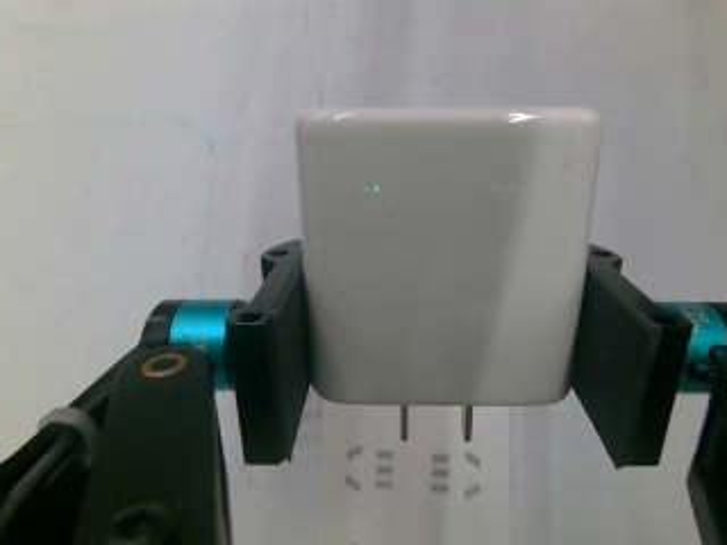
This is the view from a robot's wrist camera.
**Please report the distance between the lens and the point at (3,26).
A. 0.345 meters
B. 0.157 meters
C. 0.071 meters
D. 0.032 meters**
A.

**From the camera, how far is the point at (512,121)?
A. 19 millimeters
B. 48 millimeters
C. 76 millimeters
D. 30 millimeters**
C.

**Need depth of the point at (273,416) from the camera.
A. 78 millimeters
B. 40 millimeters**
A.

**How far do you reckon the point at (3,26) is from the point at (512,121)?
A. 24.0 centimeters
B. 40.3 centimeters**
B.

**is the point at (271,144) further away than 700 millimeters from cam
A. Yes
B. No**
B.

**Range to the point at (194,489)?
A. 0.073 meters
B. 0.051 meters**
B.

